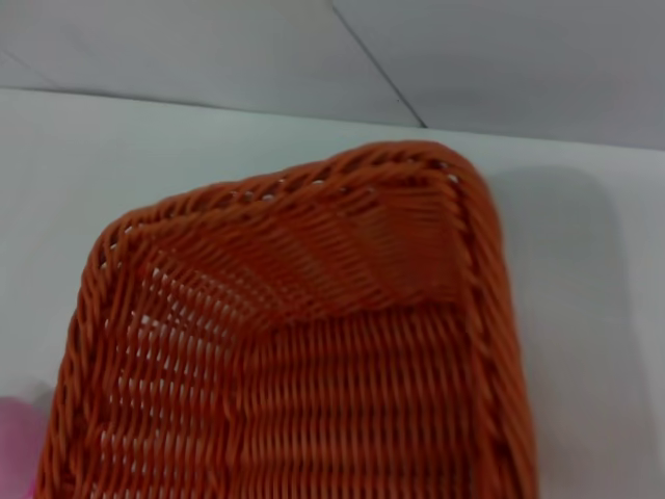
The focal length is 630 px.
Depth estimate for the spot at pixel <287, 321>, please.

0.345 meters from the camera.

